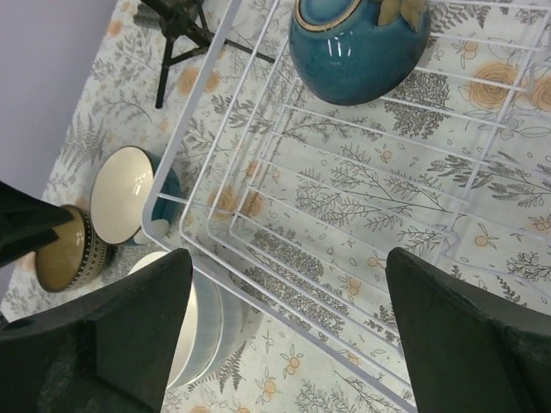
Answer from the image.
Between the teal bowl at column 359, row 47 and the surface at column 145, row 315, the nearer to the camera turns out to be the surface at column 145, row 315.
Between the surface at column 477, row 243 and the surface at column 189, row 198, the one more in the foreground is the surface at column 477, row 243.
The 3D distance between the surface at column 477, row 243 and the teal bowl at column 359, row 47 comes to 17.6cm.
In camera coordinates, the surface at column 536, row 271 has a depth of 25.7cm.
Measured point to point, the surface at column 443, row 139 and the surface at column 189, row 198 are 29.0cm apart.
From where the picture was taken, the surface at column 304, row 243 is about 36.2cm away.
